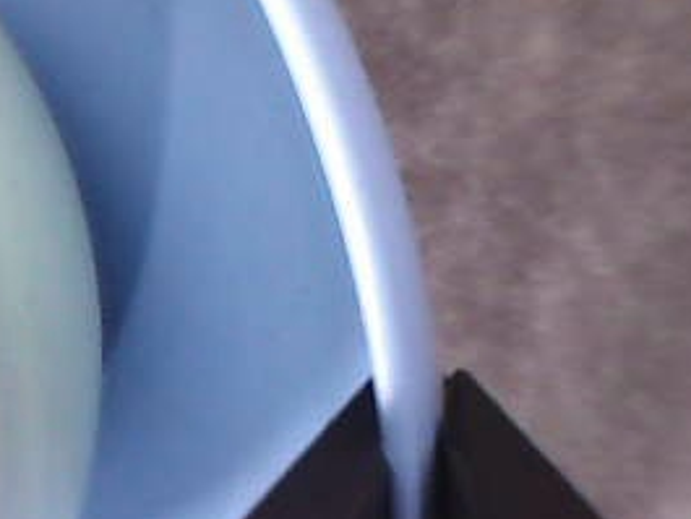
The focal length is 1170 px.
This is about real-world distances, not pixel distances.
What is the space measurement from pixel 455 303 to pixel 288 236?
48mm

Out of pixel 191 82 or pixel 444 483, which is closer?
pixel 444 483

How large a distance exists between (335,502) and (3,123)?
0.053 meters

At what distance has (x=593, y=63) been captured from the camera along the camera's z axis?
0.160 meters

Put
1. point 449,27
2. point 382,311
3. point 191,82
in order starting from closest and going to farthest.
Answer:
point 382,311 < point 191,82 < point 449,27

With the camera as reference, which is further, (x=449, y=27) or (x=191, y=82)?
(x=449, y=27)

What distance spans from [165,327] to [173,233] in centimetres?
1.2

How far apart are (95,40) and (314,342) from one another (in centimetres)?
4.9

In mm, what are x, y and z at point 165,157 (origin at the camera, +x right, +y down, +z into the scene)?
(-23, -13, 149)

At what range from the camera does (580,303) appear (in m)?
0.167

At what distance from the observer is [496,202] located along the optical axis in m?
0.172

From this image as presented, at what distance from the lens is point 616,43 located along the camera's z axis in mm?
157

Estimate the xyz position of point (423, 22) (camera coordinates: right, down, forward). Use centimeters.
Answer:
(1.2, -3.6, 17.6)

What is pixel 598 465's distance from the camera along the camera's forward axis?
0.169 m

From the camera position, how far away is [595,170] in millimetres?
162

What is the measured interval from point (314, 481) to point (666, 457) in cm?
7.8

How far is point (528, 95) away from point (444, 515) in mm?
74

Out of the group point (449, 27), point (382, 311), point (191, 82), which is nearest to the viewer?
point (382, 311)

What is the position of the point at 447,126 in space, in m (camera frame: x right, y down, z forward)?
(0.015, -0.020, 0.176)

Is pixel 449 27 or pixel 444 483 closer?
pixel 444 483

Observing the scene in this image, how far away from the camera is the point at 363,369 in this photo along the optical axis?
5.37 inches

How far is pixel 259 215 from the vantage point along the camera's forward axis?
0.466 ft

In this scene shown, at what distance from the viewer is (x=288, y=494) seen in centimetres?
9.8
